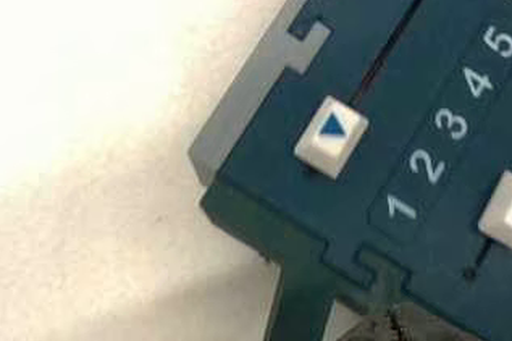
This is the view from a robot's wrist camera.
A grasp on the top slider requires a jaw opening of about 1.4 cm.
